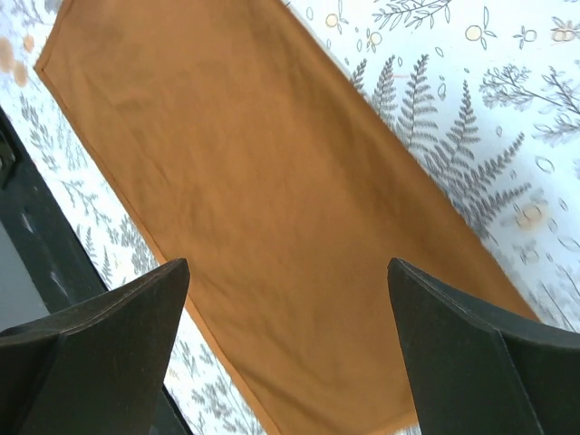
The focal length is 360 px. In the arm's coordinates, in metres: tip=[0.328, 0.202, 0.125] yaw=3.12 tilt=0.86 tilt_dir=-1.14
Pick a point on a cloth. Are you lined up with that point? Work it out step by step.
Cloth: at (252, 168)
Going straight down, the gripper lands at: (360, 233)
Gap right in the image ≈ -0.087 m
Gap up in the image ≈ 0.044 m
Image right, in the arm's axes = (cos(yaw), sin(yaw)) = (cos(3.12), sin(3.12)) = (-1.000, 0.022)
Image up, in the arm's axes = (-sin(yaw), cos(yaw)) = (-0.022, -1.000)
Move = gap right × image right + gap up × image up = -0.087 × (-1.000, 0.022) + 0.044 × (-0.022, -1.000) = (0.086, -0.046) m
Goal = tip + move = (0.328, 0.202) + (0.086, -0.046) = (0.414, 0.156) m
Length of the move = √(0.086² + (-0.046)²) = 0.098 m
Lined up (within 0.02 m)? 0.098 ≥ 0.02, so no
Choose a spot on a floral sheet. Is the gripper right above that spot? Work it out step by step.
Floral sheet: at (472, 81)
Going straight down, the gripper lands at: (360, 233)
Gap right in the image ≈ 0.064 m
Gap up in the image ≈ 0.092 m
Image right, in the arm's axes = (cos(yaw), sin(yaw)) = (cos(3.12), sin(3.12)) = (-1.000, 0.022)
Image up, in the arm's axes = (-sin(yaw), cos(yaw)) = (-0.022, -1.000)
Move = gap right × image right + gap up × image up = 0.064 × (-1.000, 0.022) + 0.092 × (-0.022, -1.000) = (-0.066, -0.091) m
Goal = tip + move = (0.328, 0.202) + (-0.066, -0.091) = (0.262, 0.111) m
Length of the move = √((-0.066)² + (-0.091)²) = 0.112 m
Lined up (within 0.02 m)? 0.112 ≥ 0.02, so no
